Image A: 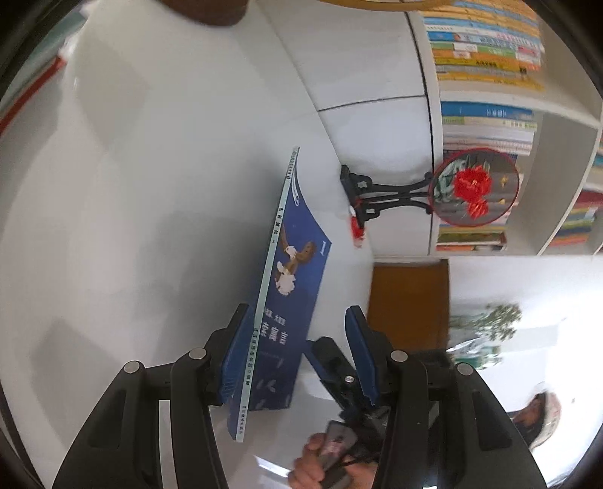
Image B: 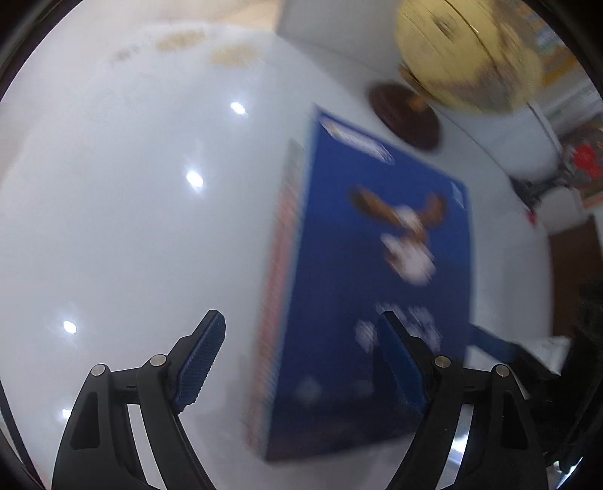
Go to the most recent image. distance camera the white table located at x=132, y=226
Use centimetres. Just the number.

14.6

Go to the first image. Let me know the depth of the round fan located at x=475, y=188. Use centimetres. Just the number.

32.5

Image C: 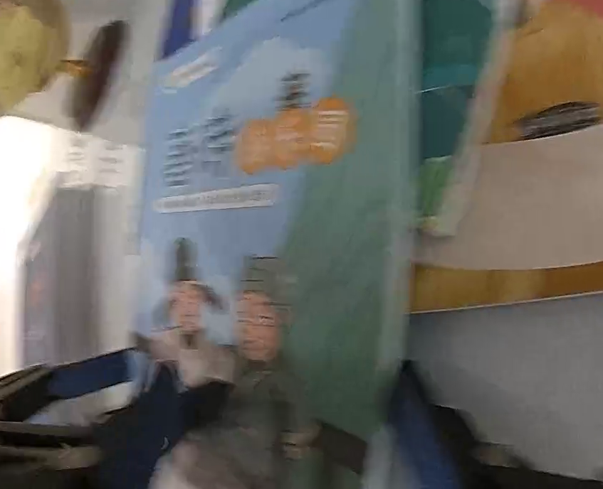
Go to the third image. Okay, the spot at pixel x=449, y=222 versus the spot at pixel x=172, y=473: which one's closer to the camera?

spot at pixel x=449, y=222

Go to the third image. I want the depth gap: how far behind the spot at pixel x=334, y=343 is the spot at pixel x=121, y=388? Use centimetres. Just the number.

14.4

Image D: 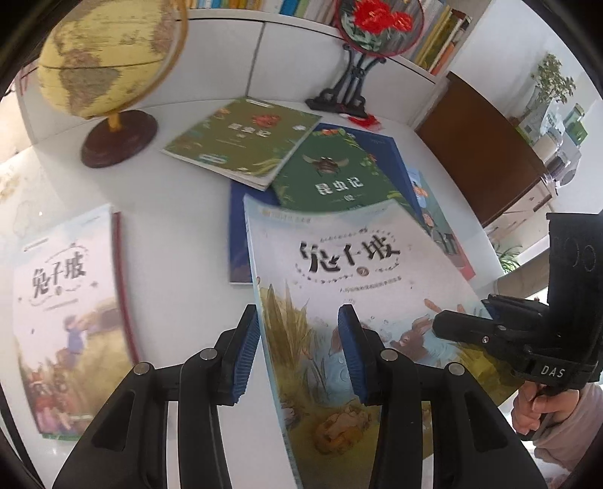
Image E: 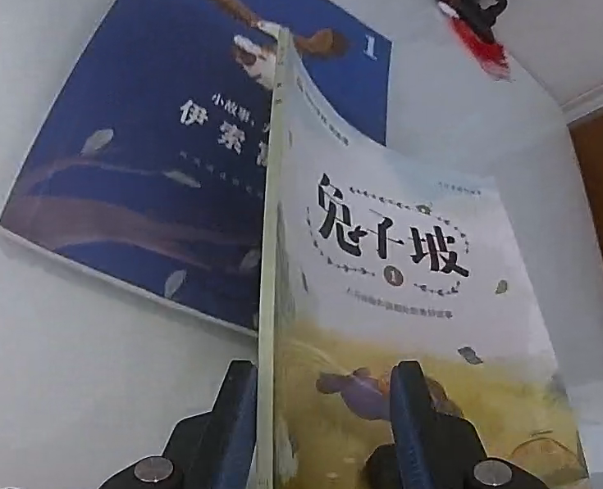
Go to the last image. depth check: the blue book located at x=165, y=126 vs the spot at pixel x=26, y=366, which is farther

blue book located at x=165, y=126

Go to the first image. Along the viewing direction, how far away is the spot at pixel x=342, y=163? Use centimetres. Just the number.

39.2

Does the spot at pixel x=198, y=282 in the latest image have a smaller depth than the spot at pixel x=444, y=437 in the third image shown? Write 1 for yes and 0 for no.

0

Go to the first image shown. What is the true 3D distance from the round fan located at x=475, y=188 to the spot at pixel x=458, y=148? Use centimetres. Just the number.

8.2

